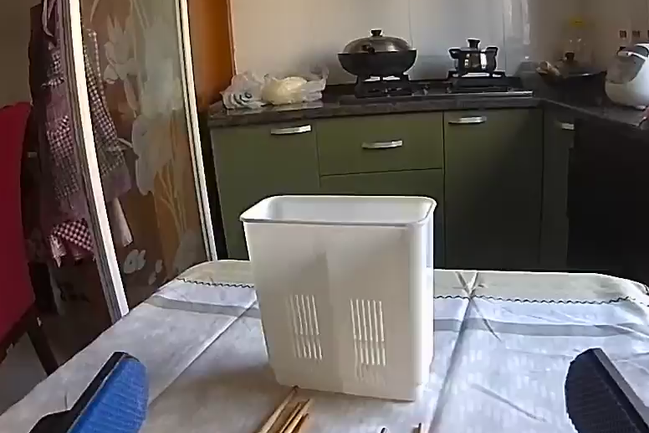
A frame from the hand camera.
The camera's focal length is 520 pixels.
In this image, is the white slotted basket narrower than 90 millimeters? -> no
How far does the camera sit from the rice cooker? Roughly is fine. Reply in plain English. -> Close to 1364 millimeters.
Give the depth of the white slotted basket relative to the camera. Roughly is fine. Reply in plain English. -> Looks like 373 millimeters.
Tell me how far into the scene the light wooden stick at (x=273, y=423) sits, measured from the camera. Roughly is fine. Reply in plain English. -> I'd say 385 millimeters.
